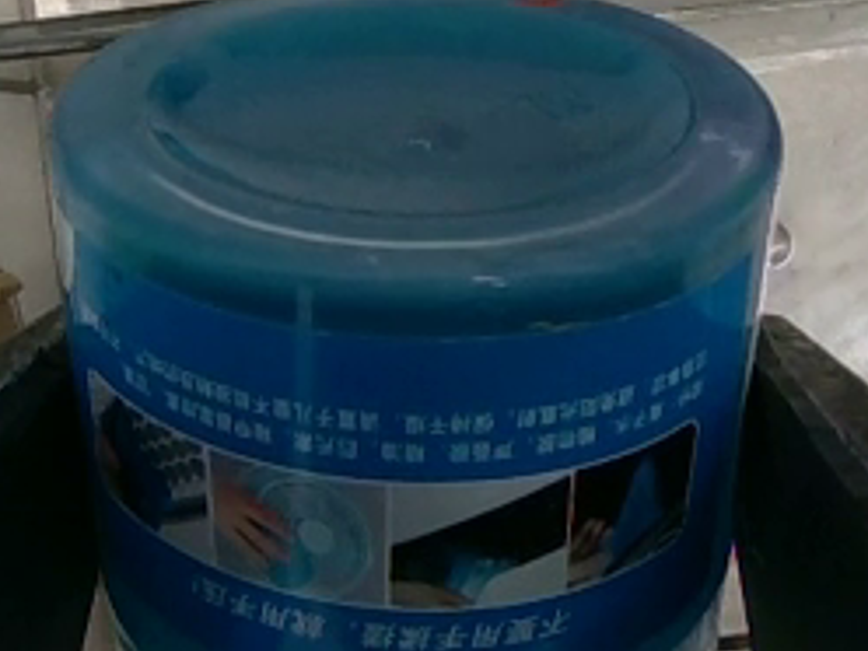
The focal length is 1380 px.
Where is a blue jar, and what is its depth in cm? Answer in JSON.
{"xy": [414, 211], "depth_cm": 10.0}
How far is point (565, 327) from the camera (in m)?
0.096
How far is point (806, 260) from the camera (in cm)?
21.5
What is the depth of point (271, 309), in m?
0.095
